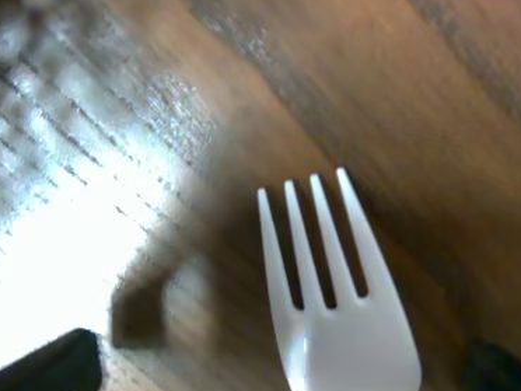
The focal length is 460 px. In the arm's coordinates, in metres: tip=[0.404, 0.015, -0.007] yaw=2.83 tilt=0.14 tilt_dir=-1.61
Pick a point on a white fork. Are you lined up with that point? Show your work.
White fork: at (334, 324)
Where the gripper would land: (277, 358)
Error right in the picture: about 0.012 m
Error up in the picture: about 0.009 m
Picture right, in the arm's axes = (cos(yaw), sin(yaw)) = (cos(2.83), sin(2.83)) = (-0.952, 0.307)
Picture up, in the arm's axes = (-sin(yaw), cos(yaw)) = (-0.307, -0.952)
Move = error right * picture right + error up * picture up = 0.012 * (-0.952, 0.307) + 0.009 * (-0.307, -0.952) = (-0.014, -0.005) m
New position = tip + move = (0.404, 0.015) + (-0.014, -0.005) = (0.390, 0.010) m
Distance to move = sqrt((-0.014)^2 + (-0.005)^2) = 0.015 m
Lined up (within 0.02 m)? 0.015 < 0.02, so yes
